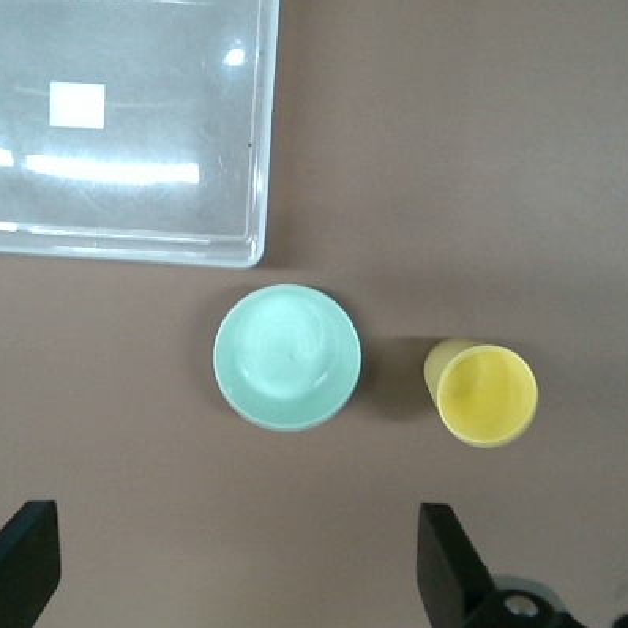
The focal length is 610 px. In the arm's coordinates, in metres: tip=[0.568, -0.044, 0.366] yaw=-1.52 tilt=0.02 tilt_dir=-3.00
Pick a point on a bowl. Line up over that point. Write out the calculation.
Bowl: pixel (287, 357)
Spot straight below the gripper: (264, 333)
Gap right in the picture ≈ 0.020 m
Gap up in the picture ≈ -0.021 m
Picture right, in the arm's axes = (cos(yaw), sin(yaw)) = (cos(-1.52), sin(-1.52)) = (0.051, -0.999)
Picture up, in the arm's axes = (-sin(yaw), cos(yaw)) = (0.999, 0.051)
Move = gap right × picture right + gap up × picture up = 0.020 × (0.051, -0.999) + (-0.021) × (0.999, 0.051) = (-0.020, -0.021) m
New position = tip + move = (0.568, -0.044) + (-0.020, -0.021) = (0.548, -0.065) m
Length of the move = √((-0.020)² + (-0.021)²) = 0.029 m
Lined up to begin with (within 0.02 m)? 0.029 ≥ 0.02, so no
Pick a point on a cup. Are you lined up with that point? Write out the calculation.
Cup: pixel (486, 393)
Spot straight below the gripper: (264, 333)
Gap right in the picture ≈ 0.187 m
Gap up in the picture ≈ -0.051 m
Picture right, in the arm's axes = (cos(yaw), sin(yaw)) = (cos(-1.52), sin(-1.52)) = (0.051, -0.999)
Picture up, in the arm's axes = (-sin(yaw), cos(yaw)) = (0.999, 0.051)
Move = gap right × picture right + gap up × picture up = 0.187 × (0.051, -0.999) + (-0.051) × (0.999, 0.051) = (-0.041, -0.189) m
New position = tip + move = (0.568, -0.044) + (-0.041, -0.189) = (0.527, -0.233) m
Length of the move = √((-0.041)² + (-0.189)²) = 0.193 m
Lined up (within 0.02 m)? 0.193 ≥ 0.02, so no
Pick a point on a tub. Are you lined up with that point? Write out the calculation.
Tub: pixel (145, 97)
Spot straight below the gripper: (264, 333)
Gap right in the picture ≈ -0.094 m
Gap up in the picture ≈ 0.202 m
Picture right, in the arm's axes = (cos(yaw), sin(yaw)) = (cos(-1.52), sin(-1.52)) = (0.051, -0.999)
Picture up, in the arm's axes = (-sin(yaw), cos(yaw)) = (0.999, 0.051)
Move = gap right × picture right + gap up × picture up = -0.094 × (0.051, -0.999) + 0.202 × (0.999, 0.051) = (0.197, 0.104) m
New position = tip + move = (0.568, -0.044) + (0.197, 0.104) = (0.765, 0.060) m
Length of the move = √(0.197² + 0.104²) = 0.223 m
Lined up (within 0.02 m)? 0.223 ≥ 0.02, so no
